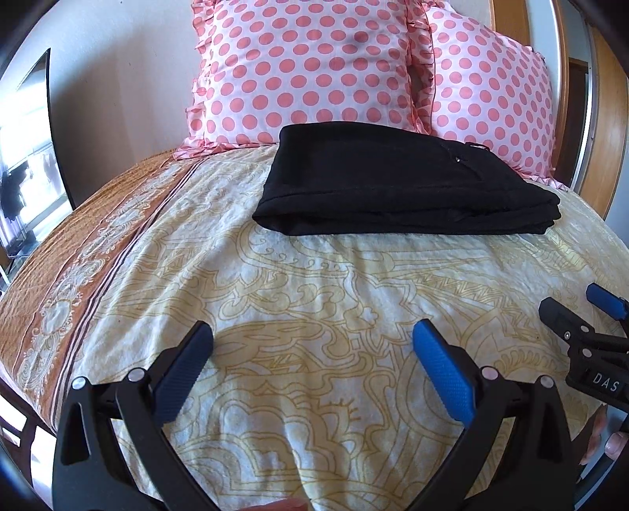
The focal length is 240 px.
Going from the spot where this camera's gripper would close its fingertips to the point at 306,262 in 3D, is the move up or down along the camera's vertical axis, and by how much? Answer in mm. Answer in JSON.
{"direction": "up", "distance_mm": 31}

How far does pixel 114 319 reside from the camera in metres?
0.109

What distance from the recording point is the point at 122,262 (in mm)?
155

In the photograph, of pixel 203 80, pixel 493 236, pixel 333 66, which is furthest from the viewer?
pixel 203 80

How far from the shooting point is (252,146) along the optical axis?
0.409m

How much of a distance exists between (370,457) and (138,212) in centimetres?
30.9

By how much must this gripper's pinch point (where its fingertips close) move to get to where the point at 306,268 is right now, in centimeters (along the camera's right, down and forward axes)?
(-0.5, -2.7, 2.1)

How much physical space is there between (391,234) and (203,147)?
43.7 centimetres

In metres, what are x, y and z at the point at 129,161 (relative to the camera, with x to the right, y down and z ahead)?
(-0.549, -0.283, 0.522)

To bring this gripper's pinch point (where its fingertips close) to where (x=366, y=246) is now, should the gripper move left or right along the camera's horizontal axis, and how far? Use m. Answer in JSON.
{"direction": "right", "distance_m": 0.038}

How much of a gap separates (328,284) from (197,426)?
0.104m

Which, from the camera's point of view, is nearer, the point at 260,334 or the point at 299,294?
the point at 260,334

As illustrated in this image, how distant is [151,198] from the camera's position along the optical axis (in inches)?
10.11

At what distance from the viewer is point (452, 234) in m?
0.180

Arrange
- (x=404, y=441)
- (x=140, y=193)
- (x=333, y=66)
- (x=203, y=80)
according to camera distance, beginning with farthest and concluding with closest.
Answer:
1. (x=203, y=80)
2. (x=333, y=66)
3. (x=140, y=193)
4. (x=404, y=441)

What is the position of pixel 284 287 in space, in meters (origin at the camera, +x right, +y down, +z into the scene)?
(-0.017, 0.018, 0.139)

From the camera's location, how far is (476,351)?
9.8cm

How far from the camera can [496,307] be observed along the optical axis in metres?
0.117

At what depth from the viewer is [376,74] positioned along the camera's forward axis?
33.6 cm

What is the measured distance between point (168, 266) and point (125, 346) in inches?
2.73

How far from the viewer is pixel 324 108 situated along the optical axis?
36.0cm

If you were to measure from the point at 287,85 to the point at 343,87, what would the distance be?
98 millimetres

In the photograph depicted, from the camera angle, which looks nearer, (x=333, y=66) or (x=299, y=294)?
(x=299, y=294)

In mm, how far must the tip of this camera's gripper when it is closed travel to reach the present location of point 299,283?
24

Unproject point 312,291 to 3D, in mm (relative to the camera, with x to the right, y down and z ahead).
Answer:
(-1, 20, 137)

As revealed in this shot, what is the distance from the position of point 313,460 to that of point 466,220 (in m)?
0.189
